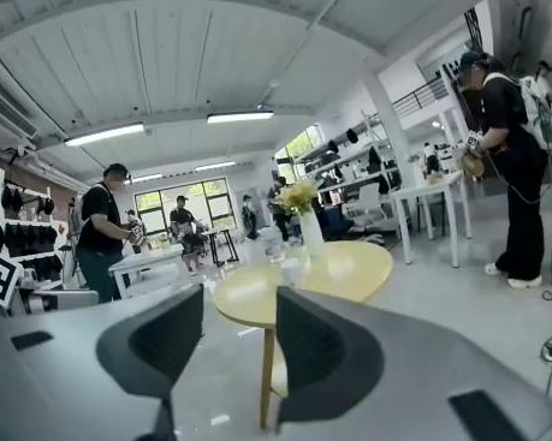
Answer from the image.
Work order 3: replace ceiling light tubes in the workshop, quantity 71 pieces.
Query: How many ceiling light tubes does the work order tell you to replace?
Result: The work order calls for 71 pieces.
Query: Quick one: depth of the spot at (87, 279)?
Result: 3.4 feet
Query: Estimate the distance from the camera to the spot at (95, 288).
Result: 3.6 feet
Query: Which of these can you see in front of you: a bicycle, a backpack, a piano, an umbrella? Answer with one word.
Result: Backpack
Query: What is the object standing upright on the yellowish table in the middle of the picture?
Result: It is a white vase holding flowers.
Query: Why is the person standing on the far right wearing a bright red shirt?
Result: Their shirt is black, not red.
